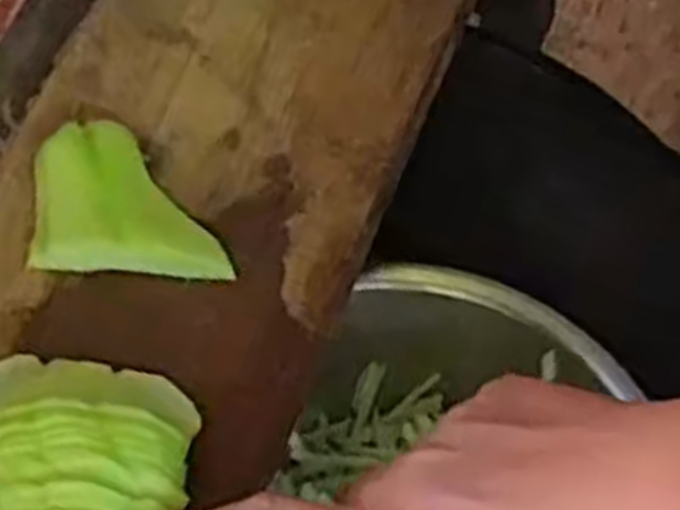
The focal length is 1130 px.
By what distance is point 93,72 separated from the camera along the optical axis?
1.552 ft

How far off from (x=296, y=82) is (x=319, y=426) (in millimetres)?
185

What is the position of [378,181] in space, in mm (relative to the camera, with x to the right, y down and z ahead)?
(15, -29, 447)

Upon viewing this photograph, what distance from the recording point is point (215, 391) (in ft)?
1.349

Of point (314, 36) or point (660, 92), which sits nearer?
point (314, 36)

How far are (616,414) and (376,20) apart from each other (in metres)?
0.219

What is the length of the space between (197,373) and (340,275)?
6.6 centimetres

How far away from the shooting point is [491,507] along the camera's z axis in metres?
0.322

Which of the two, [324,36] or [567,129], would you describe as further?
[567,129]

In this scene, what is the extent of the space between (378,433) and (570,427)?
23.3 cm

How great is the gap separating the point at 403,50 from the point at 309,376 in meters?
0.146

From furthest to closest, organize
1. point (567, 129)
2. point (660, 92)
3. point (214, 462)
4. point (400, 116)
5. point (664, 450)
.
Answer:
point (660, 92) > point (567, 129) > point (400, 116) > point (214, 462) > point (664, 450)

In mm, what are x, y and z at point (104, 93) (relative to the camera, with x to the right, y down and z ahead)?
(-97, -66, 469)

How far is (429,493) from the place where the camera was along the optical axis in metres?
0.332

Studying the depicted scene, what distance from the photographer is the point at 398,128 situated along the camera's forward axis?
45.7 cm

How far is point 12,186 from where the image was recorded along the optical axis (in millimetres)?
458

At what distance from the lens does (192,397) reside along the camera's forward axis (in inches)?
16.16

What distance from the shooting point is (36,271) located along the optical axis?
438 millimetres

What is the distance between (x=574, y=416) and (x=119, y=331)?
17.9 centimetres

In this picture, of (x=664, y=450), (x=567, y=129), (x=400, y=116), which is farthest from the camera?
(x=567, y=129)

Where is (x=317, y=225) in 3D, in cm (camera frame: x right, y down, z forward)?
(-0.9, -1.1, 43.9)

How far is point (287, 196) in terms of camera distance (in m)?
0.444

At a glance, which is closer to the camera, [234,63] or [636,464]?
[636,464]
